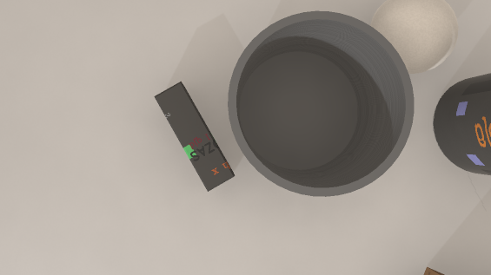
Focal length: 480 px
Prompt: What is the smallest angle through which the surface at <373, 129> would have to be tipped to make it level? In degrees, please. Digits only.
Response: 86

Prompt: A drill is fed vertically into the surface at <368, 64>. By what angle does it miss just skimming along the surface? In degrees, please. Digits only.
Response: 3

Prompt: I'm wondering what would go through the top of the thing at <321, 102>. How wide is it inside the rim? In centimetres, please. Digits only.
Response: 7

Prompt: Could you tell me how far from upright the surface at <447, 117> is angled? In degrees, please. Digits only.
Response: 0

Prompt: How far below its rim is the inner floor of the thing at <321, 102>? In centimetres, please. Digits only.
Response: 6

